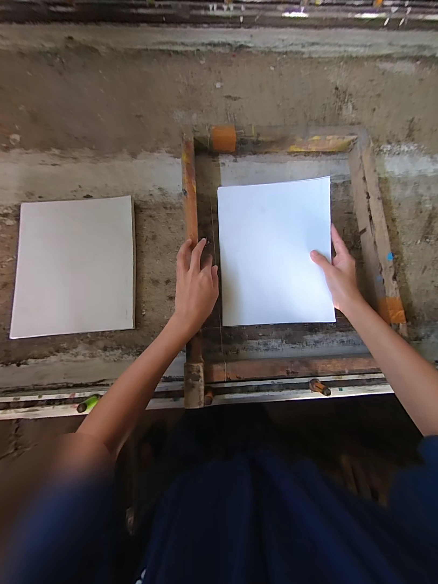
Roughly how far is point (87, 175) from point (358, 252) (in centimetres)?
61.8

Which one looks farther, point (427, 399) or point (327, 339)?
point (327, 339)

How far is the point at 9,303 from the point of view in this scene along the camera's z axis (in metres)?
0.40

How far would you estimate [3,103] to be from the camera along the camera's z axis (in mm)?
480

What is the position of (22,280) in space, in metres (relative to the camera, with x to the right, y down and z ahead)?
(-0.379, -0.023, 0.400)

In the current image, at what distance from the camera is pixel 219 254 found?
0.42 metres

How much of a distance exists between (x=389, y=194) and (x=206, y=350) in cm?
54.7

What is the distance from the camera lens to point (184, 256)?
359 millimetres

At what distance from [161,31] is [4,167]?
50.5 cm

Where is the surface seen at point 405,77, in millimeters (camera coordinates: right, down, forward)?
(479, -551, 534)

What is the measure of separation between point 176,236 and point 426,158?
0.62m

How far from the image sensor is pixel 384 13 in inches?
20.83

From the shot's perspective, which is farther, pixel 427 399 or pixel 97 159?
pixel 97 159

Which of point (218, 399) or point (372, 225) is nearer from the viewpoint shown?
point (218, 399)

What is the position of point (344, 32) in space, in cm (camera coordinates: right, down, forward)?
(33.0, -68.1, 54.5)

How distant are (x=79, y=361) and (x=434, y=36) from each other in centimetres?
118.8

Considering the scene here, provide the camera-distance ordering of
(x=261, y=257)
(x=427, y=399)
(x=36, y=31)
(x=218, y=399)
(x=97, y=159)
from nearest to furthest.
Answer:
(x=427, y=399) → (x=218, y=399) → (x=261, y=257) → (x=97, y=159) → (x=36, y=31)

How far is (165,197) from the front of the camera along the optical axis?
1.507 ft

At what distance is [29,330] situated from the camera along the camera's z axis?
1.283 ft

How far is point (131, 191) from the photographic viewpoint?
455 mm

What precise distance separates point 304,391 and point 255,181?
1.471ft

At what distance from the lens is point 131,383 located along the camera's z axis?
287 millimetres

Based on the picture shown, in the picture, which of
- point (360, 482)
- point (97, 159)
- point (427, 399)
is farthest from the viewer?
point (360, 482)
